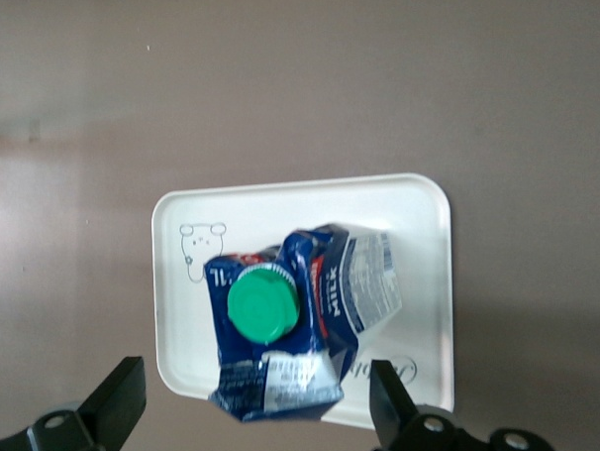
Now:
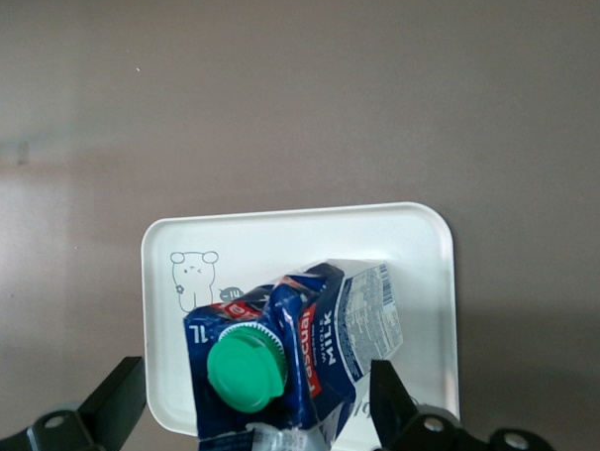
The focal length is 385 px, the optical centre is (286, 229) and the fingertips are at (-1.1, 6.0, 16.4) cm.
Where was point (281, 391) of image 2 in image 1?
[295, 320]
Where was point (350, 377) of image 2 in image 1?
[354, 329]
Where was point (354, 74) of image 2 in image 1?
[359, 53]
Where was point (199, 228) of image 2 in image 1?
[208, 201]
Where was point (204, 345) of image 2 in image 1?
[223, 288]
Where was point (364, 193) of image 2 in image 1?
[367, 167]
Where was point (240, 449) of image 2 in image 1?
[256, 377]
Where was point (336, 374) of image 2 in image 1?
[340, 324]
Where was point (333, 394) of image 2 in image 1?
[338, 340]
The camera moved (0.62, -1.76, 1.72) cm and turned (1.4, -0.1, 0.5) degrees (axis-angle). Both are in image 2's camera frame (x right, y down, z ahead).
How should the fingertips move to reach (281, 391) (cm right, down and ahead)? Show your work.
Same point in image 1: (295, 320)
Lens distortion: small
Without the rotation = (295, 320) rotated by (-1.4, 0.1, -0.5) degrees = (297, 330)
Disparity in y = 330 - 391 = -61 px
Pixels from centre = 330 - 229 = 101 px
Depth = (focal length * move down - pixels from centre * move ahead) / disparity = (385 * (-1.76) - 101 * 1.72) / (-61) = (-677.6 - 173.72) / (-61) = -851.32 / (-61) = 14.0 cm
Right of the camera = (x - centre x) * depth / focal length = (281 - 286) * 14.0 / 385 = -0.2 cm
Down from the camera = (y - centre y) * depth / focal length = (391 - 229) * 14.0 / 385 = 5.9 cm
From the fingertips = (right, down, depth) - fingertips = (-0.2, 5.9, 14.0) - (-1.1, 6.0, 16.4) = (0.9, -0.1, -2.4) cm
Would closing now pinch that exact spot? yes
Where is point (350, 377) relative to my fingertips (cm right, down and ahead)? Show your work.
Same point in image 1: (354, 329)
Lens distortion: small
Without the rotation = (354, 329) rotated by (-1.4, 0.1, -0.5) degrees = (356, 339)
Disparity in y = 339 - 377 = -38 px
Pixels from centre = 339 - 229 = 110 px
Depth = (focal length * move down - pixels from centre * move ahead) / disparity = (385 * (-1.76) - 110 * 1.72) / (-38) = (-677.6 - 189.2) / (-38) = -866.8 / (-38) = 22.8 cm
Right of the camera = (x - centre x) * depth / focal length = (350 - 286) * 22.8 / 385 = 3.8 cm
Down from the camera = (y - centre y) * depth / focal length = (377 - 229) * 22.8 / 385 = 8.8 cm
From the fingertips = (right, down, depth) - fingertips = (3.8, 8.8, 22.8) - (-1.1, 6.0, 16.4) = (4.9, 2.8, 6.4) cm
Would closing now pinch that exact spot? no
